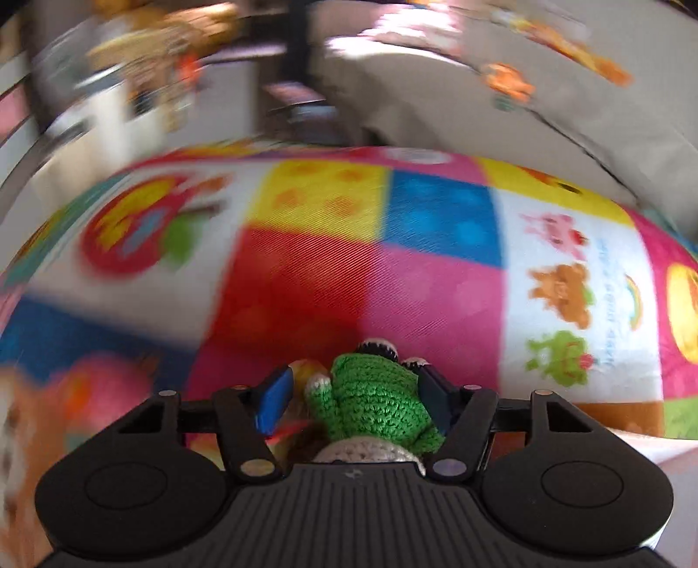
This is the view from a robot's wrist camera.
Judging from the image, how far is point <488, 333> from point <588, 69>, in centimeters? about 118.8 cm
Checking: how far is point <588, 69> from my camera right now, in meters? about 0.691 m
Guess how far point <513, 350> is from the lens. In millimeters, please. about 200 mm
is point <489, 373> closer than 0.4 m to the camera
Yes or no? yes
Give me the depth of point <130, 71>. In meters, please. about 0.388 m
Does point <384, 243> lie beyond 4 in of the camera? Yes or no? yes
